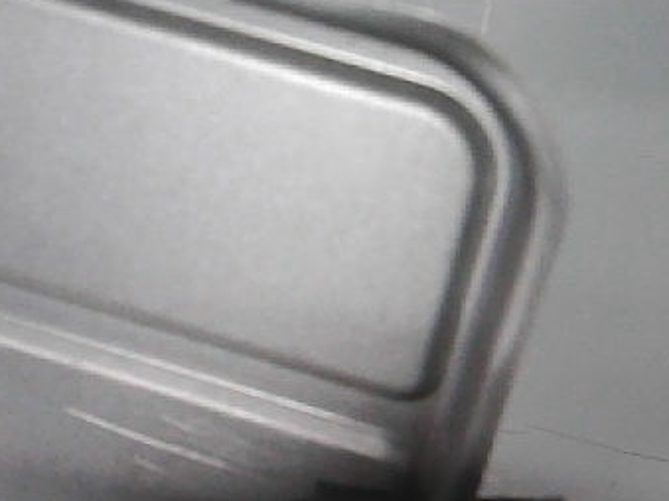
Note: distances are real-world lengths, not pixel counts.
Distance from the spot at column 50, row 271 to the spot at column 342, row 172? 3.8 centimetres.
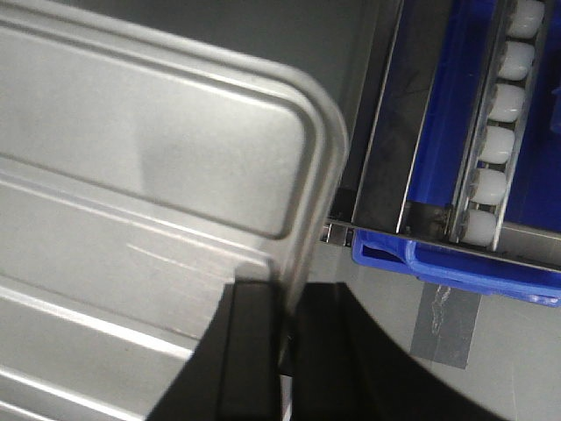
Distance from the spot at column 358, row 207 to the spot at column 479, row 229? 8.9 centimetres.
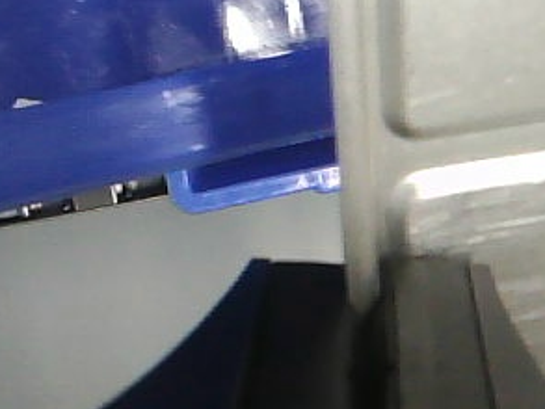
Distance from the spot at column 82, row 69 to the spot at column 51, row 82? 1.1 centimetres.
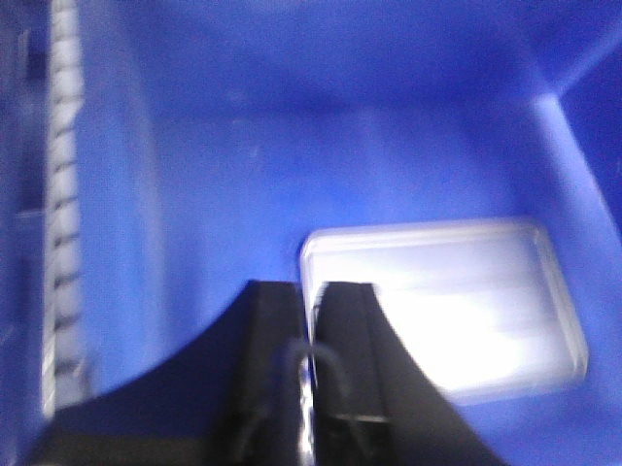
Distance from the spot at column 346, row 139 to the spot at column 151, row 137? 17.6 centimetres.
